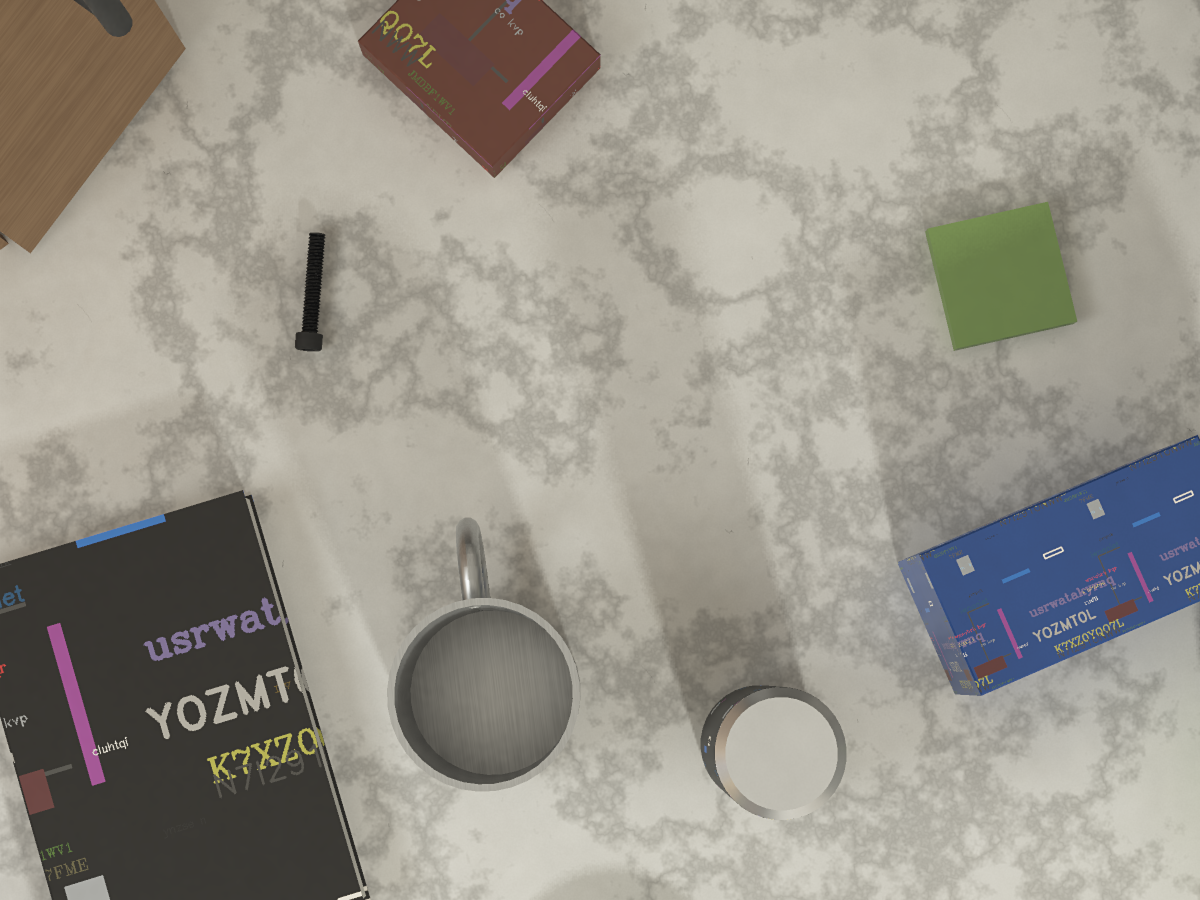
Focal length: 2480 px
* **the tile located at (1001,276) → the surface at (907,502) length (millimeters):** 112
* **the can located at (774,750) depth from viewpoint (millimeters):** 991
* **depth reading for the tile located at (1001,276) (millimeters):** 1135
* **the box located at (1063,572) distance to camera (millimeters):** 1054
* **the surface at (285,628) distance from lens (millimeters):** 1119
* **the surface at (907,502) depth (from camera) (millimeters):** 1134
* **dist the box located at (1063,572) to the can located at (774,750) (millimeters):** 158
